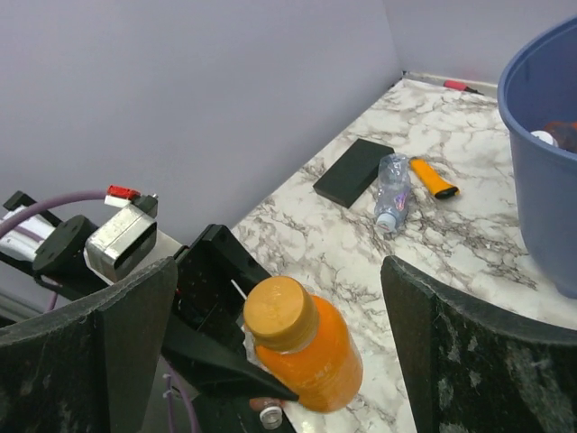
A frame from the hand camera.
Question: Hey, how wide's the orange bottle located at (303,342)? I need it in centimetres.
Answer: 5.6 cm

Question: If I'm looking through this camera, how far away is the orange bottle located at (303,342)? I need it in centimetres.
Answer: 19.9 cm

